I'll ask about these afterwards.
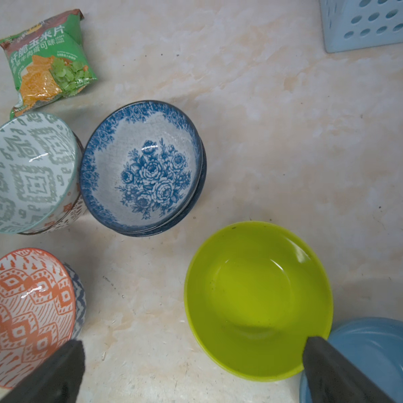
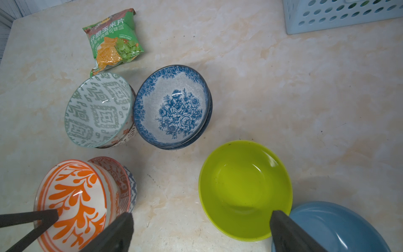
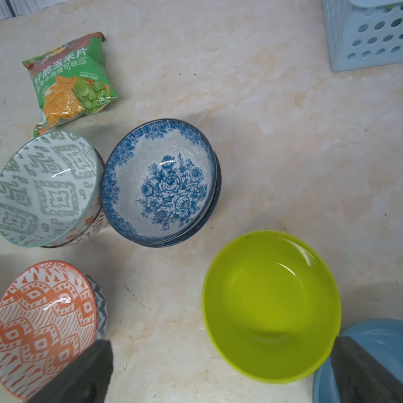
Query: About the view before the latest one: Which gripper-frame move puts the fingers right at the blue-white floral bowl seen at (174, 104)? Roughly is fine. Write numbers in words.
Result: Four centimetres left, two centimetres up, seventeen centimetres forward.
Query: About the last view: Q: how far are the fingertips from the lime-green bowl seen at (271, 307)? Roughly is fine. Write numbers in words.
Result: Fourteen centimetres.
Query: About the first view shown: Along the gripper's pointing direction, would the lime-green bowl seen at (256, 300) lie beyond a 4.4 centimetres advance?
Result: Yes.
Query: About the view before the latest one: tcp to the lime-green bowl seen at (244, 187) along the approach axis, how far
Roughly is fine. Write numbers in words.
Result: Nine centimetres.
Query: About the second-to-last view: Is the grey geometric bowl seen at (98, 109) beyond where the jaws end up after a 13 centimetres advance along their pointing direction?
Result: Yes.
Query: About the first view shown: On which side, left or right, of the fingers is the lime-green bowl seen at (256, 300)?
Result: Right.
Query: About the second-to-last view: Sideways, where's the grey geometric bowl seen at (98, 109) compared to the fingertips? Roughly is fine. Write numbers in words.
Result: Eighteen centimetres left.
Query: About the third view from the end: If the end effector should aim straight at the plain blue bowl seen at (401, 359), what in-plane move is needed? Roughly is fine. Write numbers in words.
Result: Seventeen centimetres right, nine centimetres down.
